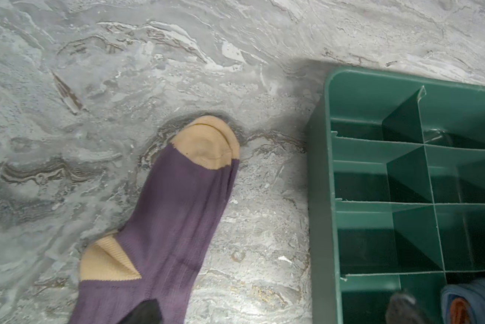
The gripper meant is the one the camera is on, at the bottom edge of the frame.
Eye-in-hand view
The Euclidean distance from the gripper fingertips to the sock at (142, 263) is 0.196 meters.
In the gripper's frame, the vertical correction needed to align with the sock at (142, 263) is 0.091 meters down.
